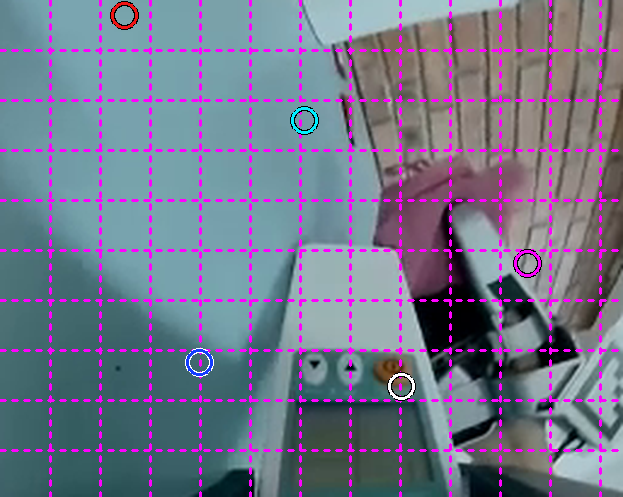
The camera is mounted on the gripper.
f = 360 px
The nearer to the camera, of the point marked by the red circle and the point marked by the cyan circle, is the point marked by the red circle.
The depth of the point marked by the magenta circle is 91 cm.
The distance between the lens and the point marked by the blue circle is 12 cm.
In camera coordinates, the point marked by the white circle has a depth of 10 cm.
